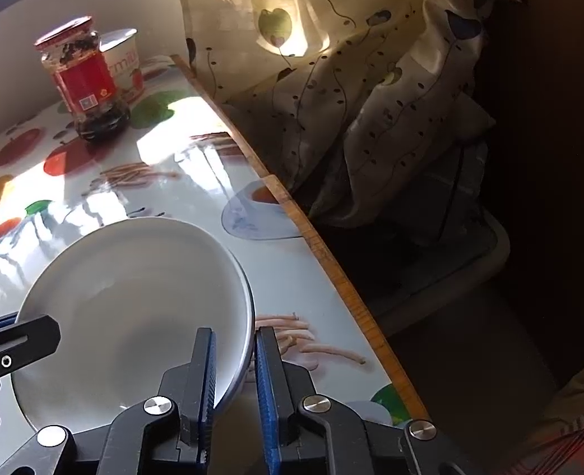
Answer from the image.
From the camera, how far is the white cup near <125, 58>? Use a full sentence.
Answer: The white cup near <125, 58> lies at roughly 33.4 centimeters from the camera.
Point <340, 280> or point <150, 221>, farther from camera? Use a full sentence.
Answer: Comparing point <150, 221> and point <340, 280>, the more distant object is point <340, 280>.
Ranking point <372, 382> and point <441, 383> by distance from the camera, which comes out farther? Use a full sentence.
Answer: From the camera's viewpoint, the farther of point <372, 382> and point <441, 383> is point <441, 383>.
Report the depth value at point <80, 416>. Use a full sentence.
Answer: Point <80, 416> is at a depth of 11.2 centimeters.
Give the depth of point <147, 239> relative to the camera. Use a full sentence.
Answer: In camera coordinates, point <147, 239> has a depth of 15.0 centimeters.
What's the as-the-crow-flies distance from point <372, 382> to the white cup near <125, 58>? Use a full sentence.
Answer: Going straight from point <372, 382> to the white cup near <125, 58> covers 40.7 centimeters.
